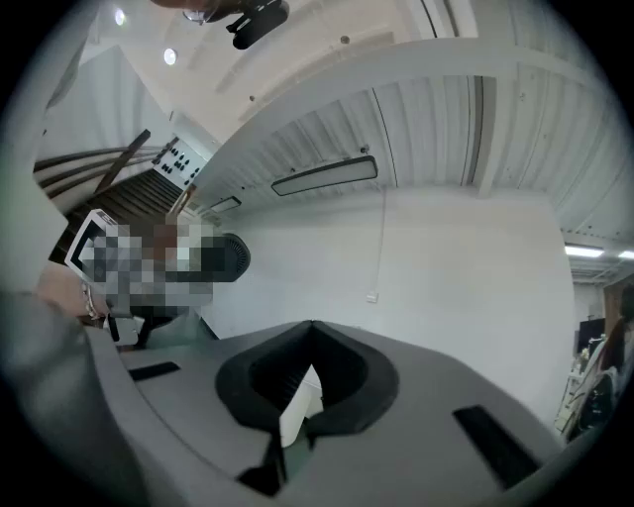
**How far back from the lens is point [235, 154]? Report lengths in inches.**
48.8 in.

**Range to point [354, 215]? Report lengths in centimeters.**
153.2 cm.

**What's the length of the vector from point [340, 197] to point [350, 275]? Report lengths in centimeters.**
98.4 cm.

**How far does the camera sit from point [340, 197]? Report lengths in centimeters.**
174.3 cm.

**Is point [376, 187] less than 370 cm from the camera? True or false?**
True.

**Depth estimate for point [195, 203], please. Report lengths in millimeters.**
2963 mm.

